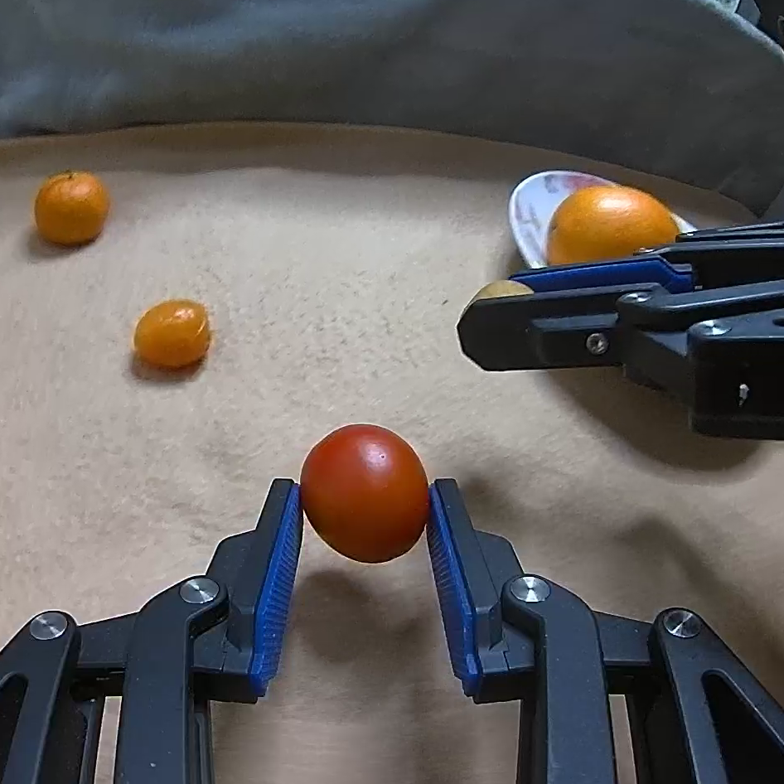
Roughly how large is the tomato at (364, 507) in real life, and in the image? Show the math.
Real size ≈ 3.2 cm
Edge pixels: (364, 424), (364, 563)
Apparent size = 563 - 424 = 139 px
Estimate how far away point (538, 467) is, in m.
0.175
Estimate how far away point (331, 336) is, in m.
0.199
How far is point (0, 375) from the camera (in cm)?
15.6
